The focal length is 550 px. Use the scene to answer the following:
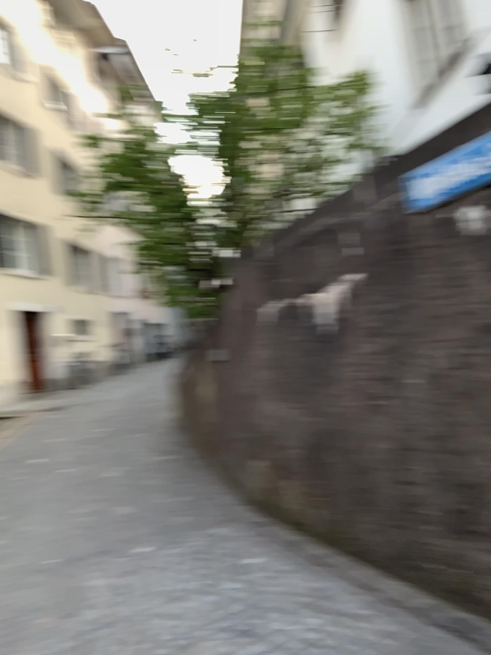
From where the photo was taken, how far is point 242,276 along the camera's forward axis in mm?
4422

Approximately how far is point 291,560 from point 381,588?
2.24 ft

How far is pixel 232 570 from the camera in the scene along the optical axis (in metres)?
3.39

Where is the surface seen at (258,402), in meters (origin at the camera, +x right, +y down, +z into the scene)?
(0.09, 0.59, 4.24)

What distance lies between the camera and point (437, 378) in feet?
8.79

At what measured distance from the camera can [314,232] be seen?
11.8 ft

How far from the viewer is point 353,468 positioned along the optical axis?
10.6 ft

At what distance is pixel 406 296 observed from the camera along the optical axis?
287cm

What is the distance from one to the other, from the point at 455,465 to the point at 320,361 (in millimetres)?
1184

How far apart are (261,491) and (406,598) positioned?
1645 mm

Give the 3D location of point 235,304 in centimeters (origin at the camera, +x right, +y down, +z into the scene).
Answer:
(-9, -17, 454)

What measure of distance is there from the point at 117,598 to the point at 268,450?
1.43 metres

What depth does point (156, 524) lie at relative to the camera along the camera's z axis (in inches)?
172

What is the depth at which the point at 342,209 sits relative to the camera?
10.9 feet

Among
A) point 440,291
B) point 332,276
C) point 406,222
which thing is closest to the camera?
point 440,291

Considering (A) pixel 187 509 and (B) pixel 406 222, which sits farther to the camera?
(A) pixel 187 509

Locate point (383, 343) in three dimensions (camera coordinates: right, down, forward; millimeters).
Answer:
(755, 95, 3023)

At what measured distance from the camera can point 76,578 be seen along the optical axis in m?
3.63

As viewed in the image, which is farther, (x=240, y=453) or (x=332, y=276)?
(x=240, y=453)

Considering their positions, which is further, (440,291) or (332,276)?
(332,276)

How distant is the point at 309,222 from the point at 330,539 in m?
2.03

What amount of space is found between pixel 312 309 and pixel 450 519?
60.7 inches

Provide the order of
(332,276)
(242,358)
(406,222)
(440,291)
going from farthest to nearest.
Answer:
(242,358), (332,276), (406,222), (440,291)
